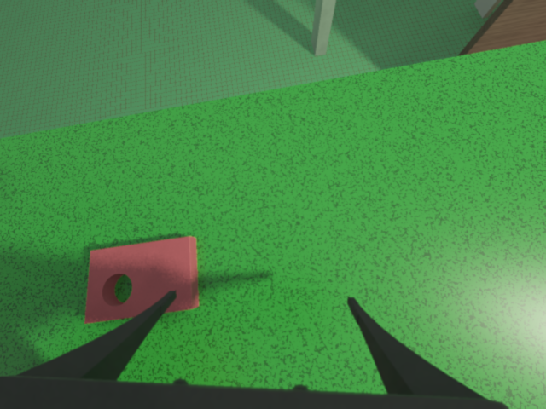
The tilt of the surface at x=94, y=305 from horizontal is 0°.
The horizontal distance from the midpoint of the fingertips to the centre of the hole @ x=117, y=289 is 11 cm.
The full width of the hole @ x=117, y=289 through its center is 2 cm.
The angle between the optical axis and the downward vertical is 15°.
